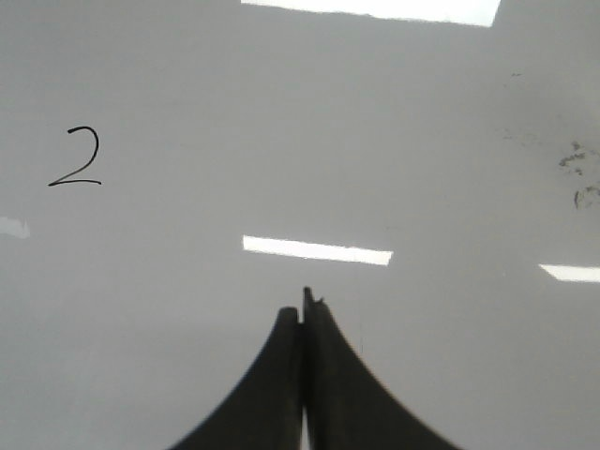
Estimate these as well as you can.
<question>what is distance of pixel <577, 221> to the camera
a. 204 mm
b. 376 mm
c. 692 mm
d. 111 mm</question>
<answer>b</answer>
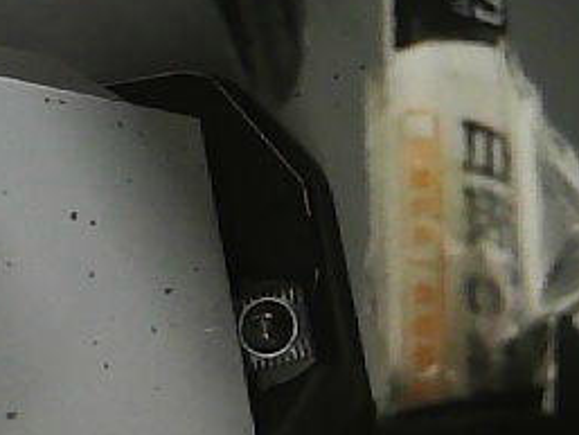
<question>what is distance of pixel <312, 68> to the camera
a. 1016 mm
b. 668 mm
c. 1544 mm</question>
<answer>a</answer>
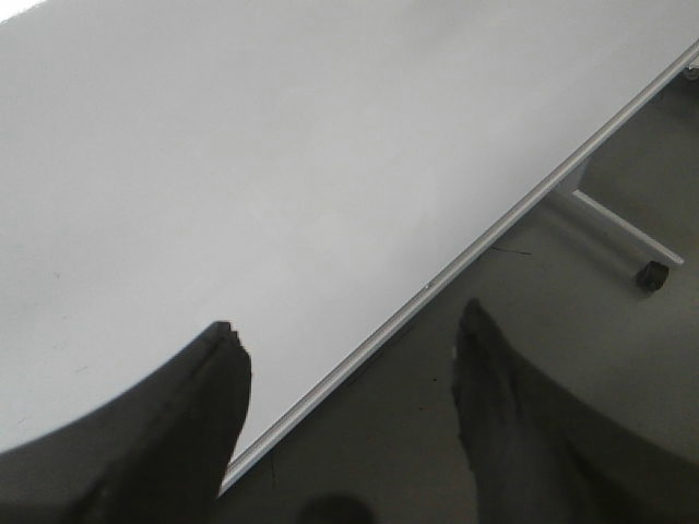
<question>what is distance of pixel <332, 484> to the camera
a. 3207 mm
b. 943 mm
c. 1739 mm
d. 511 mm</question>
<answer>b</answer>
